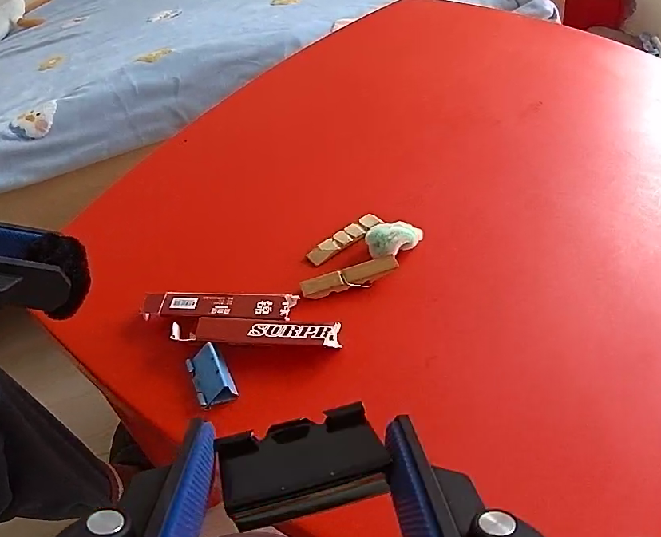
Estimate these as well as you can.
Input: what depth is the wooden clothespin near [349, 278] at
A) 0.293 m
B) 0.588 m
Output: A
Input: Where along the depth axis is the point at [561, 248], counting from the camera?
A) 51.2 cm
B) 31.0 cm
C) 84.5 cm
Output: B
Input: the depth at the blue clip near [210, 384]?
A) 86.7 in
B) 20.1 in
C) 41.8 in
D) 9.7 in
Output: D
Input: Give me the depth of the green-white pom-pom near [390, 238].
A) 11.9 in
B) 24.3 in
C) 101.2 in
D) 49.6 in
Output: A
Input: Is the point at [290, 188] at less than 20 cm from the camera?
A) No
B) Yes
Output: A
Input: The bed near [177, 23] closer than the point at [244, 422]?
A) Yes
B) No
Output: B
